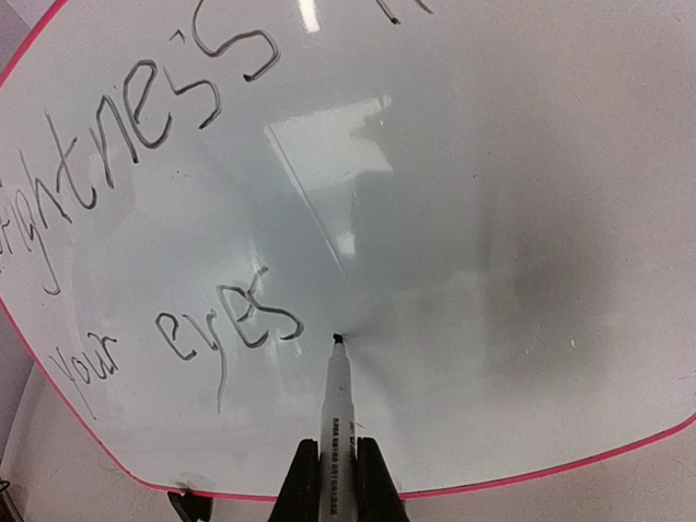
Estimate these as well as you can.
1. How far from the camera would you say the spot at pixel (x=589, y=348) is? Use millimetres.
roughly 132 mm
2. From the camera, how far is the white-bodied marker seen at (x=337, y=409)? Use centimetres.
roughly 10.5 cm
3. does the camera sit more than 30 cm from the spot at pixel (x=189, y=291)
no
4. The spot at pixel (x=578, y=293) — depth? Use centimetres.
roughly 12.4 cm
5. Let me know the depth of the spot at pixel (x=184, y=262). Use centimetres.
roughly 14.9 cm
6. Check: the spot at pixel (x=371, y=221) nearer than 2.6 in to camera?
no
